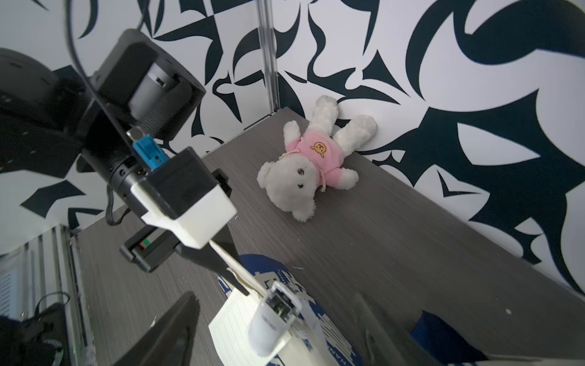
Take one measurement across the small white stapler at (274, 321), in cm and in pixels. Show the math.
True size ≈ 2.4 cm
Edge pixels: (256, 309), (287, 331)
Apparent size = √((287 - 256)² + (331 - 309)²) = 38 px
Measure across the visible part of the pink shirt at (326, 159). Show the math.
True size ≈ 12.6 cm
Edge pixels: (300, 137), (341, 172)
Apparent size = √((341 - 300)² + (172 - 137)²) = 54 px
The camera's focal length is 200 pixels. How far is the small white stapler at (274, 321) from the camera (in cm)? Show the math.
Depth = focal length · true size / apparent size = 200 · 2.4 / 38 = 12.6 cm
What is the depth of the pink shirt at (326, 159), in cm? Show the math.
Depth = focal length · true size / apparent size = 200 · 12.6 / 54 = 46.7 cm
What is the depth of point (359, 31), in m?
0.435
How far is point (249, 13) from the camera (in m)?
0.580
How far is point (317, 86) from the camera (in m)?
0.600
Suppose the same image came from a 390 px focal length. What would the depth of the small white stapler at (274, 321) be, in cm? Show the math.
Depth = focal length · true size / apparent size = 390 · 2.4 / 38 = 24.6 cm
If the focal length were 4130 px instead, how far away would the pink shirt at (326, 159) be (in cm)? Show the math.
Depth = focal length · true size / apparent size = 4130 · 12.6 / 54 = 963.7 cm
